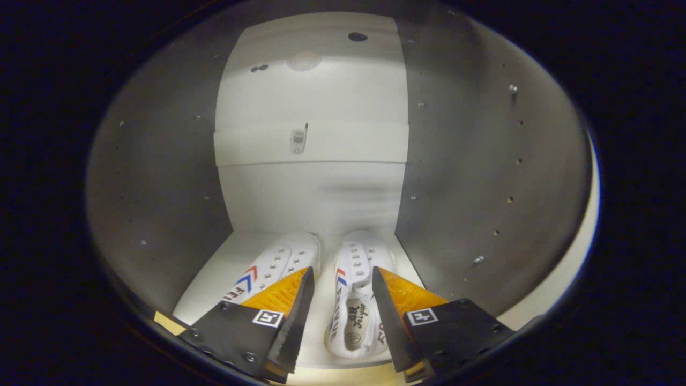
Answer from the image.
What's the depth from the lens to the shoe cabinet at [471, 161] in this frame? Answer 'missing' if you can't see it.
11.6 centimeters
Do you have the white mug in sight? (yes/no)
no
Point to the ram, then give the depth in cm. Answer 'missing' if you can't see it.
missing
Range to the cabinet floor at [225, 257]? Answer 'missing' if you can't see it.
22.9 centimeters
